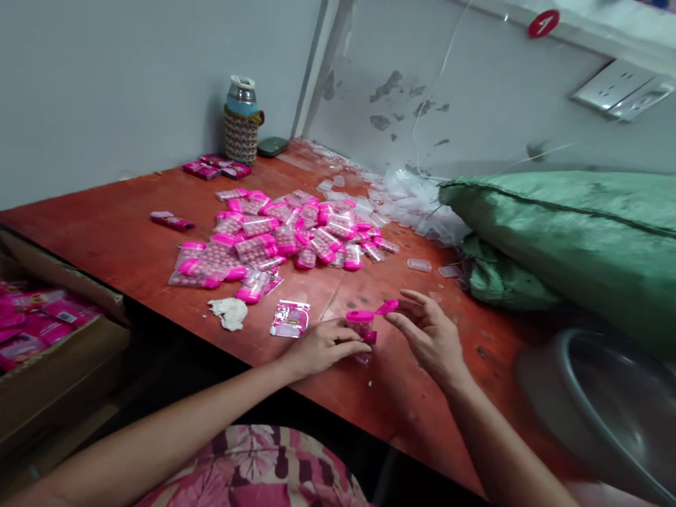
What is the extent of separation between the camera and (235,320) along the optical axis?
314 mm

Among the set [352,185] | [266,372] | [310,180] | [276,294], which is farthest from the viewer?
[352,185]

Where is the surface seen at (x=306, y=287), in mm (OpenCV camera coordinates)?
(-60, 84, 408)

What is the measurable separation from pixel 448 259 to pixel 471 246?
7.1 cm

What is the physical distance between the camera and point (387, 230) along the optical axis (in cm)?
63.9

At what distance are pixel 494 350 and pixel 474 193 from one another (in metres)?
0.459

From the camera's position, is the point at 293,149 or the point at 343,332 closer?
the point at 343,332

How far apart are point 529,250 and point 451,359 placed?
0.383m

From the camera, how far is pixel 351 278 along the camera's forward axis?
1.514 ft

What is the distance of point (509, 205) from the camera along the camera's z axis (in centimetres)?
51.1

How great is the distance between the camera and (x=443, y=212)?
2.598ft

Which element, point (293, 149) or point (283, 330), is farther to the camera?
point (293, 149)

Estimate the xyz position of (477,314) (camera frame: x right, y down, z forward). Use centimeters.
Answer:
(31.3, 18.5, 52.1)

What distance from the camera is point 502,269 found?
54.8 centimetres

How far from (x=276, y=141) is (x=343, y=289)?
690 millimetres

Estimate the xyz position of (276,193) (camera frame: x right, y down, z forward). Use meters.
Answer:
(-0.166, -0.213, 0.570)

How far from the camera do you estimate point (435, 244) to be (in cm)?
66.6

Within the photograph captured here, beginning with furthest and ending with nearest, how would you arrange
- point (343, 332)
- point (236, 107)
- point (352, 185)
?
point (352, 185) → point (236, 107) → point (343, 332)

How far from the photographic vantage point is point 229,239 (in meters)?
0.377

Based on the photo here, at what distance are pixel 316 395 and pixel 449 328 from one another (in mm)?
212

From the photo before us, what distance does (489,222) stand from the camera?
0.532 metres

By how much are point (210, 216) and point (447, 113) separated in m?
0.785
